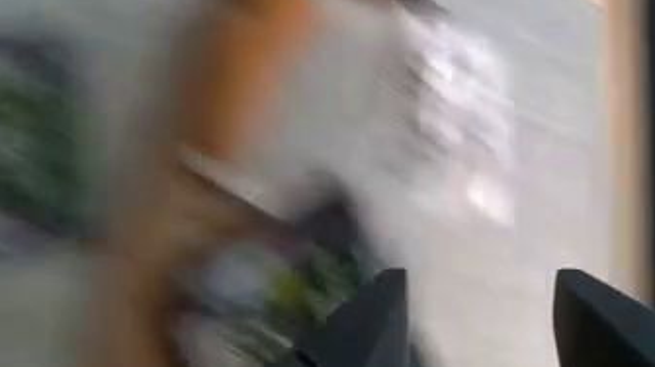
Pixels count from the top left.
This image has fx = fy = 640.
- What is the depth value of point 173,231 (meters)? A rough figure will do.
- 0.21 m
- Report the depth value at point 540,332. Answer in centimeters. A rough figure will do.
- 27 cm
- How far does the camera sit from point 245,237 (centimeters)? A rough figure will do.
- 22 cm
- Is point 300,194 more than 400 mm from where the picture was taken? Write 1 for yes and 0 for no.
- 0
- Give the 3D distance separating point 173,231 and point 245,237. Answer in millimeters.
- 24 mm
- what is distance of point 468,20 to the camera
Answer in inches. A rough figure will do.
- 12 in
